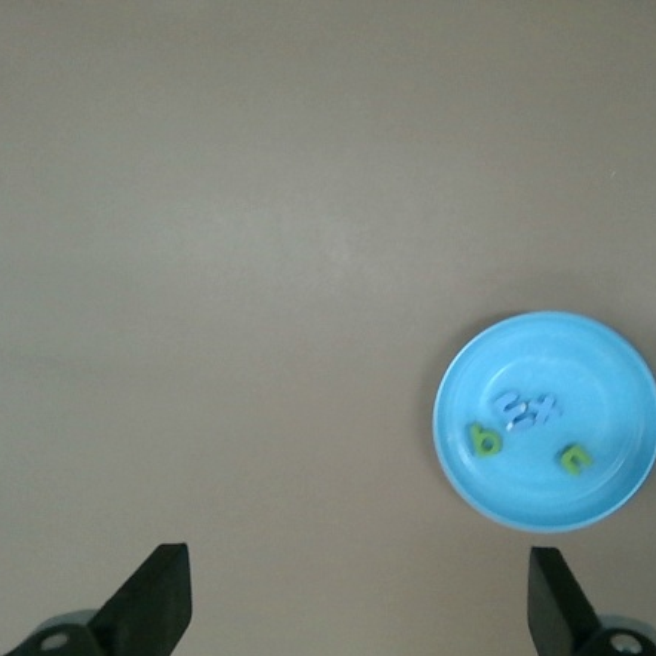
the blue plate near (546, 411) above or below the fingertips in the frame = above
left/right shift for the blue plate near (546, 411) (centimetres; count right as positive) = 14.9
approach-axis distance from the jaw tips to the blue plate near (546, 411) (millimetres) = 365
